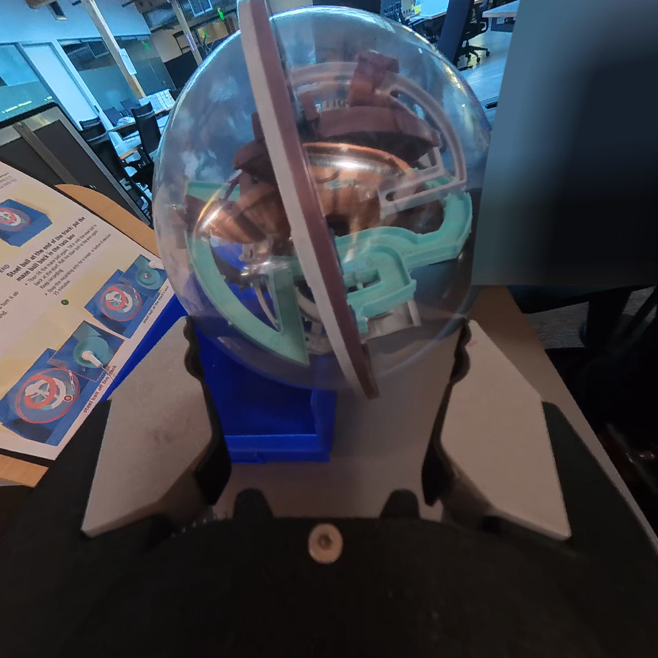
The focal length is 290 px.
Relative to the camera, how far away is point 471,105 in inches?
4.08

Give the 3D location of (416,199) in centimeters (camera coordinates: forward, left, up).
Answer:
(9.4, -2.8, 4.0)

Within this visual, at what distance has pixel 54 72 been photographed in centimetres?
513.0

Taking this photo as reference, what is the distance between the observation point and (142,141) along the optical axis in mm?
3107

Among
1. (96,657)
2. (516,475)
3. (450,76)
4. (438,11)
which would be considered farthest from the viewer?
(438,11)

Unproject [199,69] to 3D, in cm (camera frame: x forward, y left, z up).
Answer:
(10.1, 4.3, 8.6)

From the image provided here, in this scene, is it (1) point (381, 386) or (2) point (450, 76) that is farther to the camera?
(1) point (381, 386)

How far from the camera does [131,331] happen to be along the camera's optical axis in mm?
360

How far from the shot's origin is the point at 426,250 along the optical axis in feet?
0.31

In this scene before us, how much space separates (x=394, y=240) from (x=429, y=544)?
7.7cm

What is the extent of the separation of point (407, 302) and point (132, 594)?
0.09 meters

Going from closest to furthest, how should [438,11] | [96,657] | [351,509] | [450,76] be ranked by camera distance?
[96,657]
[450,76]
[351,509]
[438,11]

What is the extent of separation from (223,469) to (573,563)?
7.3 centimetres

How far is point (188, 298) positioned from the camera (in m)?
0.11

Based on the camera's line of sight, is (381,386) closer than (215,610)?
No

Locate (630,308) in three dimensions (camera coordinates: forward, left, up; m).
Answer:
(0.948, -0.972, 0.061)

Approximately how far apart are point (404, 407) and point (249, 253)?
0.26 meters

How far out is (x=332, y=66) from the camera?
0.10 meters

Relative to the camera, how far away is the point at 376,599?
0.04 metres

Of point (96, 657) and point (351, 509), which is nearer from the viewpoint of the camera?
point (96, 657)

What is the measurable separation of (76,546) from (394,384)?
0.30m

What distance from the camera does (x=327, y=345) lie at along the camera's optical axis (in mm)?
102

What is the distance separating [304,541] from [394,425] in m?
0.26
